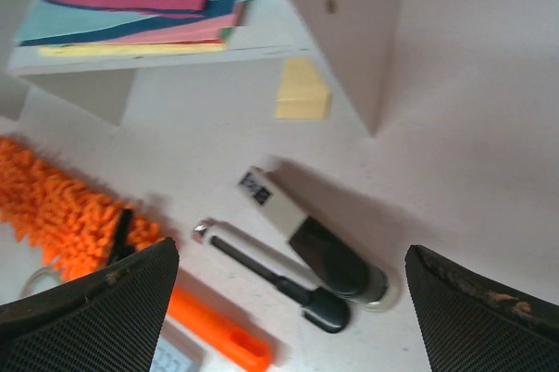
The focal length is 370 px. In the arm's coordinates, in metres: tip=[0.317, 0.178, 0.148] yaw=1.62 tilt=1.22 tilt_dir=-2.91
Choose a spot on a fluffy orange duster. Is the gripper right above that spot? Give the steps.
Fluffy orange duster: at (68, 219)
Spot straight below the gripper: (350, 273)
Offset right in the picture ≈ -0.309 m
Offset up in the picture ≈ 0.071 m
Picture right, in the arm's axes = (cos(yaw), sin(yaw)) = (cos(1.62), sin(1.62)) = (-0.049, 0.999)
Picture up, in the arm's axes = (-sin(yaw), cos(yaw)) = (-0.999, -0.049)
Move = offset right × picture right + offset up × picture up = -0.309 × (-0.049, 0.999) + 0.071 × (-0.999, -0.049) = (-0.056, -0.312) m
Target = tip + move = (0.317, 0.178) + (-0.056, -0.312) = (0.261, -0.134) m
Length of the move = √((-0.056)² + (-0.312)²) = 0.317 m
Lined up (within 0.02 m)? 0.317 ≥ 0.02, so no
